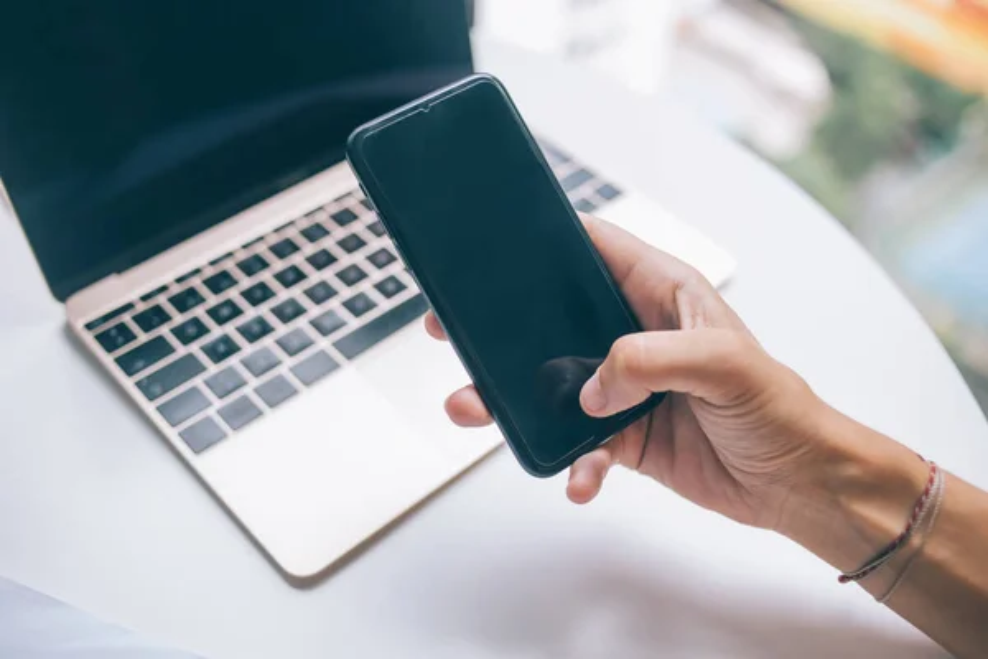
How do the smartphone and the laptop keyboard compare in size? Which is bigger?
laptop keyboard
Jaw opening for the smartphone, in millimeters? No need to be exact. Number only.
69
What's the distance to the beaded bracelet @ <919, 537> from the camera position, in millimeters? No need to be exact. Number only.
544
